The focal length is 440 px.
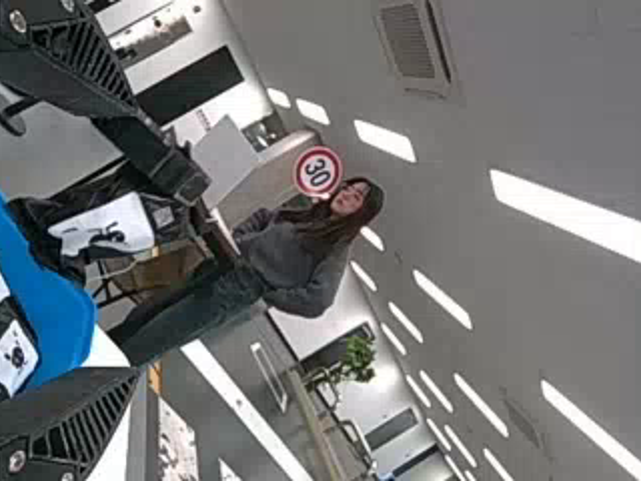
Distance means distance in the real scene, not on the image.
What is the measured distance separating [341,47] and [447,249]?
2304 millimetres

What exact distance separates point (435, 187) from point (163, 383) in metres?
2.862

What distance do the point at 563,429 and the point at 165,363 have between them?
12.368ft

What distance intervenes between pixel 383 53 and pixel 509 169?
1.503 meters

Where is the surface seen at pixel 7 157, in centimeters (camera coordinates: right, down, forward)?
(-191.9, -50.9, 253.3)

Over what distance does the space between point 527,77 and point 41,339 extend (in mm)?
2619

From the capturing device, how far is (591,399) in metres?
3.569

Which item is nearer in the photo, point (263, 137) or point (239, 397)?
point (239, 397)

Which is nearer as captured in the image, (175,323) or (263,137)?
(175,323)

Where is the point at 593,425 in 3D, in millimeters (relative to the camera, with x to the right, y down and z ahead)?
(2262, 1542, 3718)

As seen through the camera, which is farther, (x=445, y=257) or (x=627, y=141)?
(x=445, y=257)

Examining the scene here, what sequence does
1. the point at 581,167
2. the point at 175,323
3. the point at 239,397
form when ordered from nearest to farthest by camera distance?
the point at 175,323 < the point at 581,167 < the point at 239,397

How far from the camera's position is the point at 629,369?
2.961 meters

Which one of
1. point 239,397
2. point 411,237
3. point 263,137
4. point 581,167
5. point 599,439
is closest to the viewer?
point 581,167

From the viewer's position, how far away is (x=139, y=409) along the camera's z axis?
228.7cm

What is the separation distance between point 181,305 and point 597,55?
207.9 cm

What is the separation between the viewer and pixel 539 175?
2.766 metres

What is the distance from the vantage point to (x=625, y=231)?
7.553 ft

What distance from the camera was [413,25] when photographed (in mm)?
3077

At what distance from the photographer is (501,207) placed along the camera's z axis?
3.337 meters

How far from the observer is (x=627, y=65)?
189.6 centimetres

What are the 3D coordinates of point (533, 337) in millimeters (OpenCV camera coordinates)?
(1861, 854, 3906)

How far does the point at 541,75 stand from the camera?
91.80 inches
